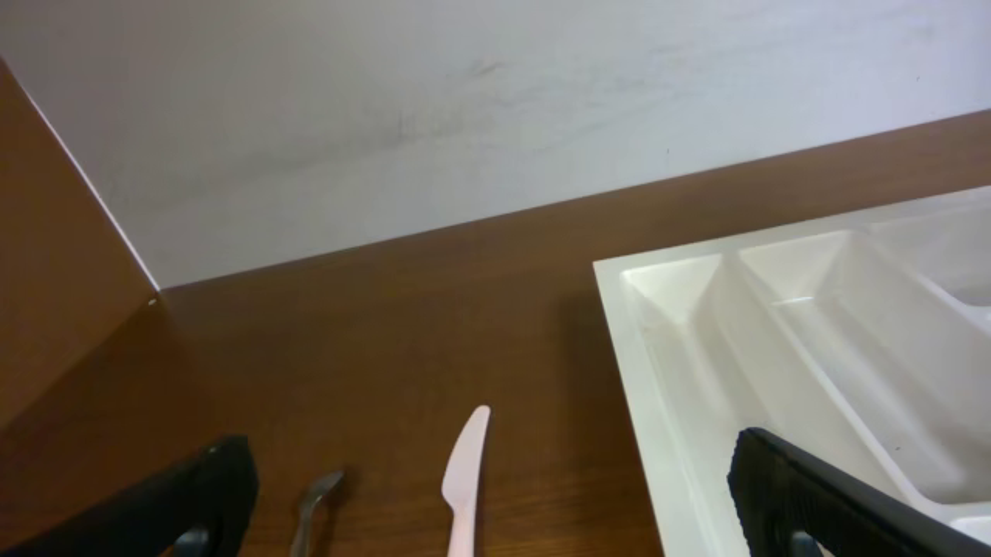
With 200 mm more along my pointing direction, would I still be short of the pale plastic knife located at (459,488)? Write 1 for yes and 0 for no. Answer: 0
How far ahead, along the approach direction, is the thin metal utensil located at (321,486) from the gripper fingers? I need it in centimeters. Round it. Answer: approx. 15 cm
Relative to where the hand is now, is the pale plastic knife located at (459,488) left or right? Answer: left
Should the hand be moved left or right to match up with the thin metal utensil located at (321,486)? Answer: left
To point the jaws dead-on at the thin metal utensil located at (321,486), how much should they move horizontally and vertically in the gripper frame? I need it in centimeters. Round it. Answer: left: 11 cm; down: 18 cm
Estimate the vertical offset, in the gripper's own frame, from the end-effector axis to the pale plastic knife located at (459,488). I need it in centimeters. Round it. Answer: down: 16 cm
